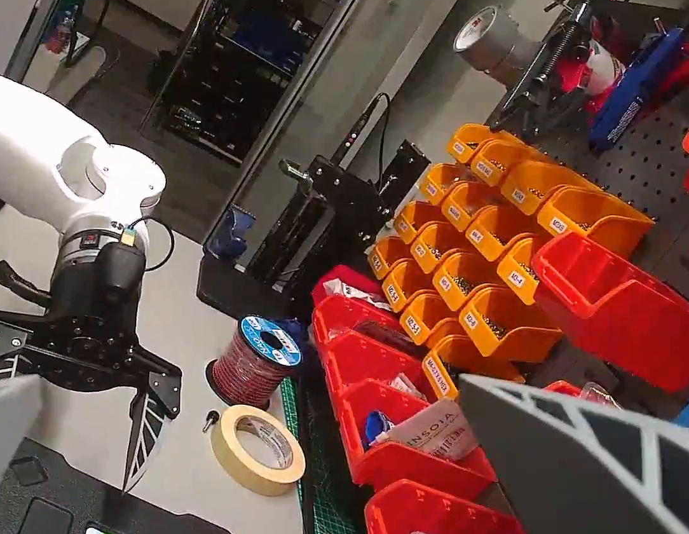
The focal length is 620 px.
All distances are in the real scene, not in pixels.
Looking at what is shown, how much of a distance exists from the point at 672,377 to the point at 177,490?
477 millimetres

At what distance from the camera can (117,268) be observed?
415mm

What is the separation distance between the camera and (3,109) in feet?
1.724

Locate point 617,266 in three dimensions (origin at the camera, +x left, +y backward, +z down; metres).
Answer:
(-0.259, -0.601, 0.001)

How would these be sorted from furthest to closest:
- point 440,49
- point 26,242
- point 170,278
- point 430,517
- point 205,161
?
point 205,161, point 440,49, point 170,278, point 26,242, point 430,517

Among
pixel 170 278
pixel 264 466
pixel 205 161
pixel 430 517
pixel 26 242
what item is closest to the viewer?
pixel 430 517

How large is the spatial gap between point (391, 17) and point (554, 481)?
6.496 ft

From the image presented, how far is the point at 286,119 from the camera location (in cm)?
245.7

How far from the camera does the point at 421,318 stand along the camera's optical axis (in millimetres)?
890

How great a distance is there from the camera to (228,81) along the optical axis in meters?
4.585

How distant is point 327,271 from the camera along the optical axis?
105.6 centimetres

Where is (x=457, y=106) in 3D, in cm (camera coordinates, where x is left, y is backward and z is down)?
(-26.6, -142.1, -36.2)

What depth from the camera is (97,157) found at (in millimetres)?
547

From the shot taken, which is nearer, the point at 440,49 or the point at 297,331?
the point at 297,331

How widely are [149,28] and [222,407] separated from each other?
502.1cm

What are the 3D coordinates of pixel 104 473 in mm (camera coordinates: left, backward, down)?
(223, -566, 200)

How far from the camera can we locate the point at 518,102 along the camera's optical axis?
737 mm

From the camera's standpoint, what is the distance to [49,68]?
239.2cm

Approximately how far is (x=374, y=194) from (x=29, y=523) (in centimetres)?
70.8

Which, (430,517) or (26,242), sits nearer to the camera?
(430,517)

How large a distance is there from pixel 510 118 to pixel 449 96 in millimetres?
723

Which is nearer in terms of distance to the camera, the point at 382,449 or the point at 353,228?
the point at 382,449

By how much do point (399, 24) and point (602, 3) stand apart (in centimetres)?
93.8
